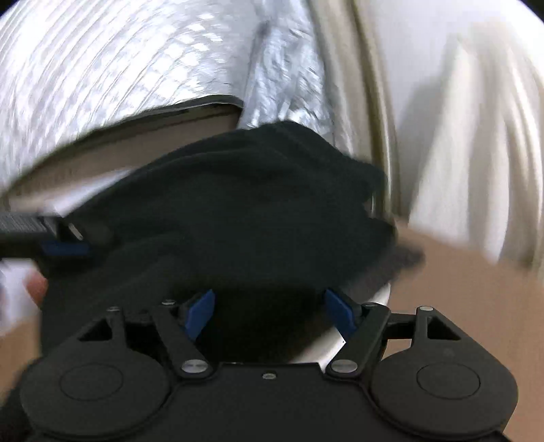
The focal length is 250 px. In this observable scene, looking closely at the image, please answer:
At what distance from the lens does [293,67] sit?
72.8 centimetres

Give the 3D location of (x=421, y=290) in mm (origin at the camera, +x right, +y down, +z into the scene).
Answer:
(210, 81, 300)

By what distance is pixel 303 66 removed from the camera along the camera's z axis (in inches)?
28.44

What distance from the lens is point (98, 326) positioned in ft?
0.23

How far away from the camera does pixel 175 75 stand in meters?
0.59

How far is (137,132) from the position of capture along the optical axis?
2.258 ft

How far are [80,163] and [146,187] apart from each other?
0.70m

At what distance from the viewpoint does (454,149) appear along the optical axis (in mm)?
459

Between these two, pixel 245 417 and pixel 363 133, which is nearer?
pixel 245 417

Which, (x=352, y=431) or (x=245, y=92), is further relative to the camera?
(x=245, y=92)

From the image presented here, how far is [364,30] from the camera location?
0.65 metres

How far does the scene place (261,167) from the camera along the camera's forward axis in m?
0.19

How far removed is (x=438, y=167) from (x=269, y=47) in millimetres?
659

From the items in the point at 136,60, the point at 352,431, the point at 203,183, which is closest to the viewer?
the point at 352,431

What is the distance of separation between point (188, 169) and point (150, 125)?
66.5 cm

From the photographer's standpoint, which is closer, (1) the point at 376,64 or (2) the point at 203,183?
(2) the point at 203,183

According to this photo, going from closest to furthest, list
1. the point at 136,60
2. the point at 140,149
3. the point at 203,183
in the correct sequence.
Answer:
the point at 203,183 → the point at 136,60 → the point at 140,149

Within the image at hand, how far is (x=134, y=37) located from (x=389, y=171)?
0.98 m

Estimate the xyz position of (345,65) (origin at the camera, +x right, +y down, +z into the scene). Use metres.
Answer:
(0.257, -0.562, 0.698)

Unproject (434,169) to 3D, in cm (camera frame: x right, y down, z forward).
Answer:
(41.3, -15.7, 52.9)

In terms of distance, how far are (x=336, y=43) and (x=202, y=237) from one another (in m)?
0.87

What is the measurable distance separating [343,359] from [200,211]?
136 mm

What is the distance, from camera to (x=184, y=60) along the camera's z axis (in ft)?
1.92
